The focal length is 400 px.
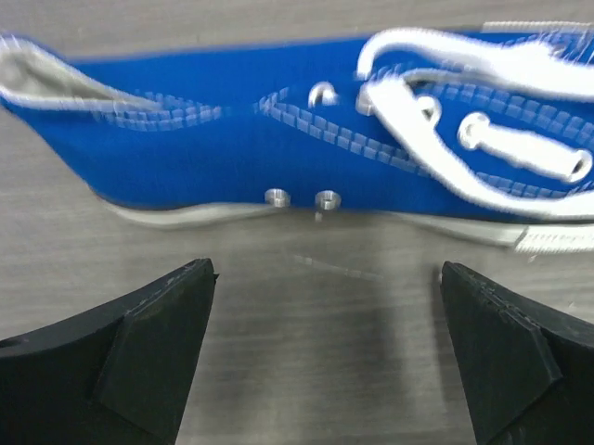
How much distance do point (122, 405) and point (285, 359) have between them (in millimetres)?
76

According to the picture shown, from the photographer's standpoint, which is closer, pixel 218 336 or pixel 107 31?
pixel 218 336

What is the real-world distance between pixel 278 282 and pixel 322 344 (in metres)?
0.031

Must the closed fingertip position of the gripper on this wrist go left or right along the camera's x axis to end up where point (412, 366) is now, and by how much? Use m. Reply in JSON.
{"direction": "right", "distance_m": 0.033}

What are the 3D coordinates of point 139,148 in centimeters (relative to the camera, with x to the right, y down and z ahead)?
(-4.9, -2.3, 13.0)

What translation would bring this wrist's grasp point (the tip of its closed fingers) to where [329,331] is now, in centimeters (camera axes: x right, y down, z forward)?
(0.2, 2.4, 0.7)

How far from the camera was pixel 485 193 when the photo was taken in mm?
108

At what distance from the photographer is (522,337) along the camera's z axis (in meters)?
0.083

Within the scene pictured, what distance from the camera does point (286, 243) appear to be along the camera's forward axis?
0.171 metres

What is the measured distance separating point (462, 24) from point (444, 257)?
0.389 ft

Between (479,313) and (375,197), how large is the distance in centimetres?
4.8

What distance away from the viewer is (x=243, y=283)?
16.9 cm

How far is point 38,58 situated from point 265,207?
8.9 cm

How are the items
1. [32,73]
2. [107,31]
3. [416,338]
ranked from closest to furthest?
[32,73]
[416,338]
[107,31]

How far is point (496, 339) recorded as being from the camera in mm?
97

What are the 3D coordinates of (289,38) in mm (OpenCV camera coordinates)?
(-4, -94, 205)

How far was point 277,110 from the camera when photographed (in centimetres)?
11.8

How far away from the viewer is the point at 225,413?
0.506ft

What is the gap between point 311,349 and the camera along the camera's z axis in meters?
0.156

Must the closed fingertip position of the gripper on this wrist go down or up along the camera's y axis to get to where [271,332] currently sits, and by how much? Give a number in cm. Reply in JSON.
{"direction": "down", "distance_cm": 2.5}

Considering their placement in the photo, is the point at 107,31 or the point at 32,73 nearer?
the point at 32,73

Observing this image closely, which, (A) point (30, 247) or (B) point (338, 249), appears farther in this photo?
(A) point (30, 247)

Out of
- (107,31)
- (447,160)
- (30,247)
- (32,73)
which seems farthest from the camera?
(107,31)

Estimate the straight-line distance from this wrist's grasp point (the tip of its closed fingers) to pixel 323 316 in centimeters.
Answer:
2.1

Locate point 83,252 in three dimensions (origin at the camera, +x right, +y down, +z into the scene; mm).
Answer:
(-94, 13, 187)

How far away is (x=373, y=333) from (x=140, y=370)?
0.286 ft

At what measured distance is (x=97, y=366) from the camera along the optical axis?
8.1 cm
